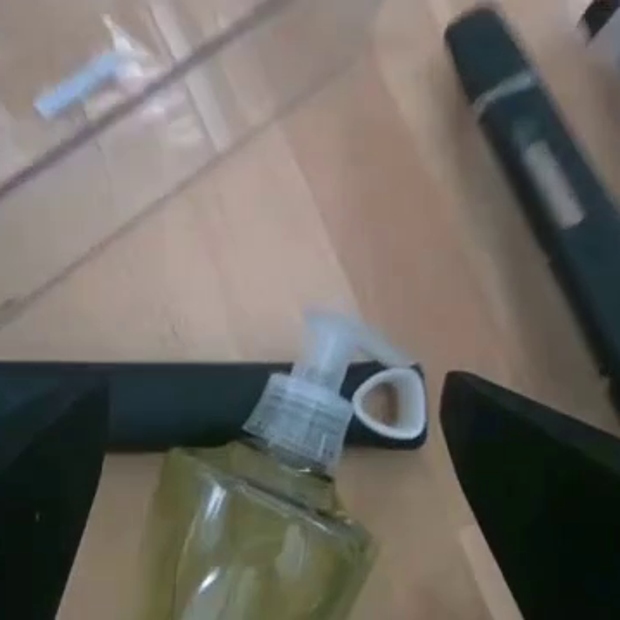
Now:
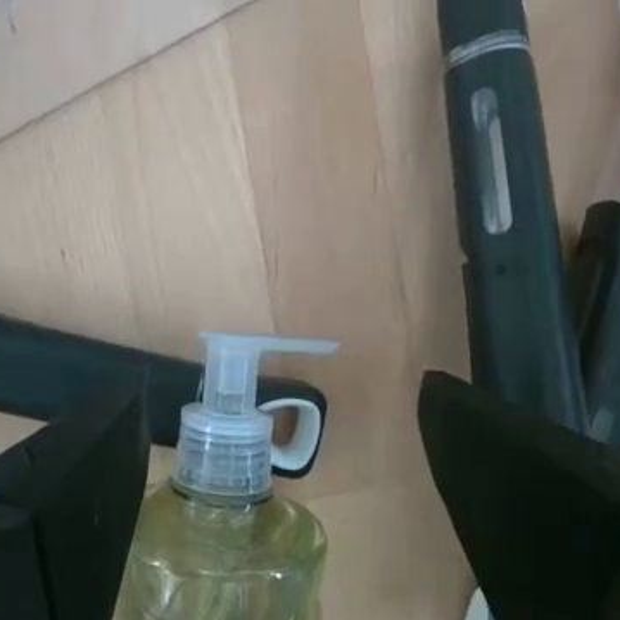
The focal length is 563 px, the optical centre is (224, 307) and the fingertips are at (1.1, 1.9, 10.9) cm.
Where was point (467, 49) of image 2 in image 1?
[491, 95]
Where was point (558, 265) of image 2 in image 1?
out of view
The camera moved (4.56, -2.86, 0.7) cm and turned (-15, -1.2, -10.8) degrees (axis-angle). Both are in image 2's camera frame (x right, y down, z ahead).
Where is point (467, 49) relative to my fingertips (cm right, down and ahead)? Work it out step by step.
Same point in image 1: (491, 95)
Lens distortion: small
Without the rotation = (491, 95) rotated by (15, 1.2, 10.8) degrees = (599, -32)
Parallax in x = 599 - 467 = 132 px
Pixels from centre = 599 - 224 = 375 px
Depth = (focal length × move right - pixels from centre × move ahead) / parallax = (563 × 4.56 - 375 × 0.7) / 132 = (2567.28 - 262.5) / 132 = 2304.78 / 132 = 17.5 cm
Right of the camera = (x - centre x) × depth / focal length = (467 - 224) × 17.5 / 563 = 7.6 cm
Down from the camera = (y - centre y) × depth / focal length = (49 - 307) × 17.5 / 563 = -8.0 cm
Offset = (right, down, depth) - fingertips = (7.6, -8.0, 17.5) - (1.1, 1.9, 10.9) = (6.5, -9.9, 6.6) cm
If I closed now, would that point be between the fingertips? no
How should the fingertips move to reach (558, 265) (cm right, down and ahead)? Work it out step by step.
Same point in image 1: out of view, so can't triangulate
Depth by eye ≈ 16.3 cm
Right of the camera ≈ 9.8 cm
Down from the camera ≈ -1.3 cm
Offset = (right, down, depth) - fingertips = (9.8, -1.3, 16.3) - (1.1, 1.9, 10.9) = (8.7, -3.2, 5.4) cm
If I closed now, would that point be between the fingertips? no
